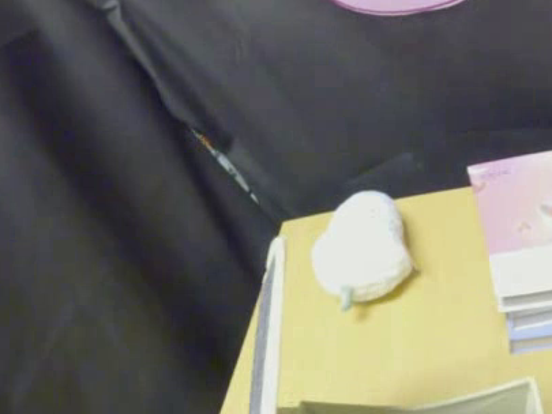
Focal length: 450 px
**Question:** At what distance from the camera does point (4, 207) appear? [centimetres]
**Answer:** 50.3cm.

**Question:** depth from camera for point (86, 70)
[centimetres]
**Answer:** Roughly 65.6cm from the viewpoint.

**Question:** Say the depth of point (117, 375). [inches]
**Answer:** Depth: 22.6in.

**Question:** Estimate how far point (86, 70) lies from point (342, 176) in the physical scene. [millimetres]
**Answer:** They're about 536mm apart.

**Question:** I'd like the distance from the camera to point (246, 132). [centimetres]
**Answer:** I'd estimate 87.9cm.

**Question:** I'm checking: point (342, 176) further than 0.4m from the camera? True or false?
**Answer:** True.

